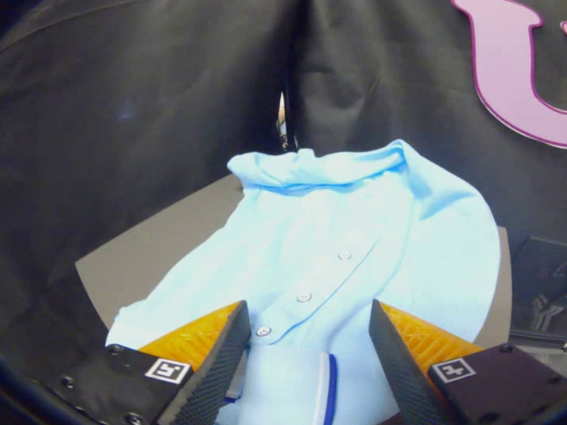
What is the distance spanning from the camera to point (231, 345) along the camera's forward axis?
11.0 cm

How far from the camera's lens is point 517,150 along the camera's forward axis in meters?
0.27

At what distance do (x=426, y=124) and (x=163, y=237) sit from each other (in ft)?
1.50

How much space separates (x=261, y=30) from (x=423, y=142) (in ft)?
1.19

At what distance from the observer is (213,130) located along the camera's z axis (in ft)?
1.19

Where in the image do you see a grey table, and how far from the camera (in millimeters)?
(155, 246), 257 millimeters

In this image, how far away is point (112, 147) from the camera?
26.5 cm

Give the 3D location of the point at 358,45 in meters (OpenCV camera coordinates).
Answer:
(0.117, -0.332, 0.331)

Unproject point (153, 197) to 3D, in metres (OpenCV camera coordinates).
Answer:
(-0.196, -0.025, 0.345)

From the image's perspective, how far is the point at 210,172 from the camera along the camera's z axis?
395 millimetres

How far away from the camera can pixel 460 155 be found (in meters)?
0.36

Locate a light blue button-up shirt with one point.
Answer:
(326, 260)

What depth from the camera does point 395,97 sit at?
0.37 metres

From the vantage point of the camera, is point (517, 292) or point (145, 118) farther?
point (517, 292)

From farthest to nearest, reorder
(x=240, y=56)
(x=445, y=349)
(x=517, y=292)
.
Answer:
1. (x=517, y=292)
2. (x=240, y=56)
3. (x=445, y=349)

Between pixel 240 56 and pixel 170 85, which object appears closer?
pixel 170 85

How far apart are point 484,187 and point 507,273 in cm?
29.0

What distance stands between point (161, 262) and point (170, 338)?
5.78 inches

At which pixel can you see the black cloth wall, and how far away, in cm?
(140, 91), 24.9 cm

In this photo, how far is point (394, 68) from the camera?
1.091 ft
